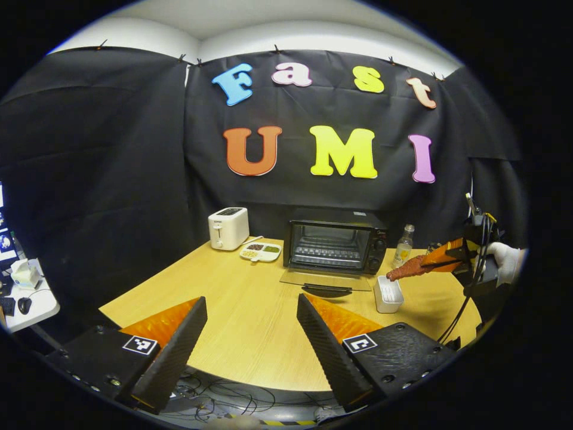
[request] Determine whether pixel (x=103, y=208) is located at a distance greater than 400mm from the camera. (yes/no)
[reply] yes
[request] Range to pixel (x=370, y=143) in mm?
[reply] approx. 833mm
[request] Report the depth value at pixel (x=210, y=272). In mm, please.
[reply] approx. 575mm
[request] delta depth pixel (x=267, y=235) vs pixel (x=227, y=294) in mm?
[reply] approx. 524mm
